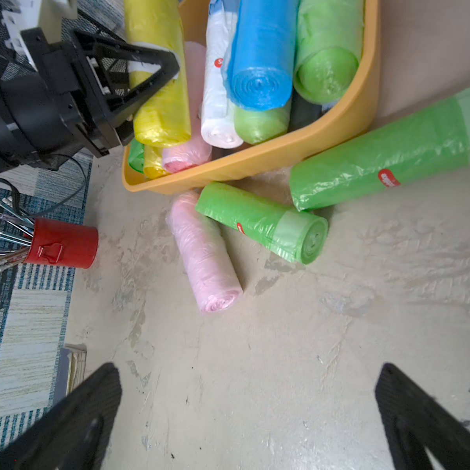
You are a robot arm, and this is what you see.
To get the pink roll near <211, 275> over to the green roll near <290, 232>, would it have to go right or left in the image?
Right.

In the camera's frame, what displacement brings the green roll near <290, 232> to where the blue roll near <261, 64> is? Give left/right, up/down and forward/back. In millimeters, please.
28 mm left, then 102 mm up, then 58 mm back.

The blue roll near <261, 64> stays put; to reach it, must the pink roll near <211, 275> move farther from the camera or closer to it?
Closer.

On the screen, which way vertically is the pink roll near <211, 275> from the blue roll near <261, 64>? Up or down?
Down.

